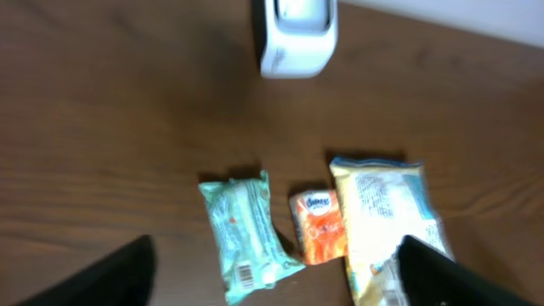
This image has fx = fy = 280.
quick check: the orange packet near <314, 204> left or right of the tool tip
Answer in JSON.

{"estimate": "right"}

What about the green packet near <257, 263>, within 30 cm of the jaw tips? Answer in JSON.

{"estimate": true}

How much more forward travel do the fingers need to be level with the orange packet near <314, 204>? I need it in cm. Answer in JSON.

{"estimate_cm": 18.4}

